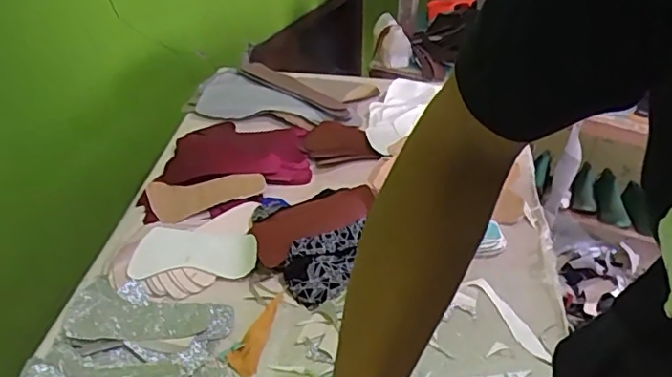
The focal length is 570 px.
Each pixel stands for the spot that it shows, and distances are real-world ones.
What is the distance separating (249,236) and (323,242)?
96mm

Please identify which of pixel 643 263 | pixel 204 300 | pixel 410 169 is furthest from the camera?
pixel 643 263

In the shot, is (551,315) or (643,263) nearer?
(551,315)

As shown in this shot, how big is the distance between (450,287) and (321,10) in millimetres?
1511

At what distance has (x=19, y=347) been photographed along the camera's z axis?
1244 millimetres

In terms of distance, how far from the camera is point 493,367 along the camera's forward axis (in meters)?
0.633

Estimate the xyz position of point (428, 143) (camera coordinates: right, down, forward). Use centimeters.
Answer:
(6.5, -3.1, 39.8)

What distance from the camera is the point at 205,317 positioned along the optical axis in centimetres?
67.8

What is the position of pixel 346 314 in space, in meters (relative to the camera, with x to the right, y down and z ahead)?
(0.008, 0.089, 0.402)

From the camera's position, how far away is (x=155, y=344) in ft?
2.113

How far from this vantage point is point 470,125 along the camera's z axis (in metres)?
0.391

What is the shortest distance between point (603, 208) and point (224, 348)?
133.0 cm

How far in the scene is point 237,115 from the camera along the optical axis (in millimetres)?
999

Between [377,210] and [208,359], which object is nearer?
[377,210]

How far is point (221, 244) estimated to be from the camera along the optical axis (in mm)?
729

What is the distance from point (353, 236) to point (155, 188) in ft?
0.985

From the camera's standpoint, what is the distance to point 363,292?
0.400 metres

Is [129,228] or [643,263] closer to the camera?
[129,228]

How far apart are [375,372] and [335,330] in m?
0.279

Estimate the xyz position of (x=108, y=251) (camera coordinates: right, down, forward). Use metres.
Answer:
(-0.298, 0.083, 0.758)

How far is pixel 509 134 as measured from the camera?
1.116ft

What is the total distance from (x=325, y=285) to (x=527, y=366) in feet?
0.838

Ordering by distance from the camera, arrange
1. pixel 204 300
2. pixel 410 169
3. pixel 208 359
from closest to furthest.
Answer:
pixel 410 169, pixel 208 359, pixel 204 300
